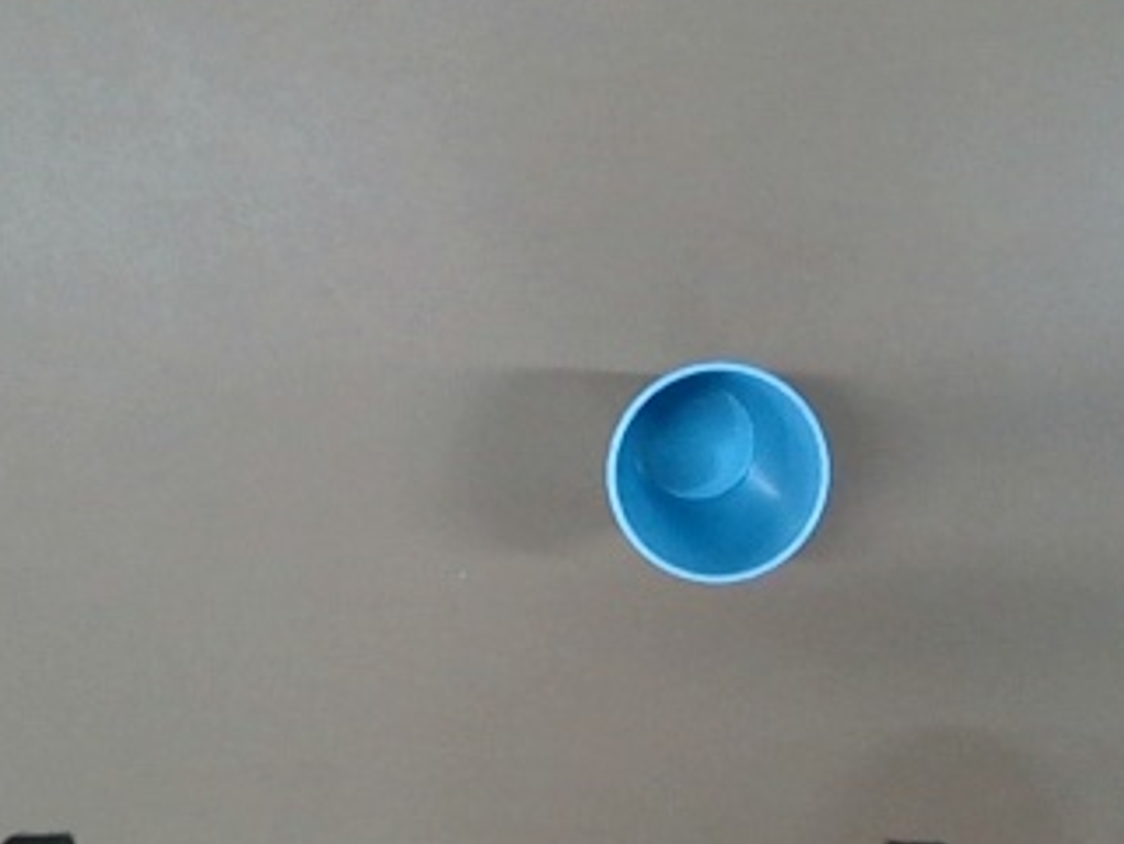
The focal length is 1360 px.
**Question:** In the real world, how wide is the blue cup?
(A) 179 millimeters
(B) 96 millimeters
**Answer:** B

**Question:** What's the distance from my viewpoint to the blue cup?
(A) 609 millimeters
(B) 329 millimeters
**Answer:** A

